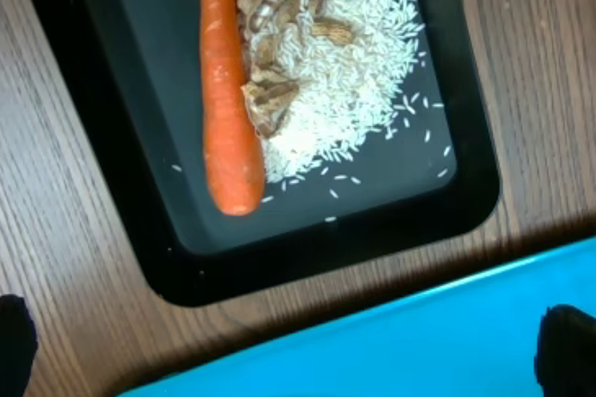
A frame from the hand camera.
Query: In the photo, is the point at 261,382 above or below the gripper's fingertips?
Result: Below
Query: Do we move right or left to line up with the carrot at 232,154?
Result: Left
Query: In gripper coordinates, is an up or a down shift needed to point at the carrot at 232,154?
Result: Down
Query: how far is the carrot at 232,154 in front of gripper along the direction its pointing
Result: 6.5 in
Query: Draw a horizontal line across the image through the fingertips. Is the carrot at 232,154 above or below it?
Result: Above
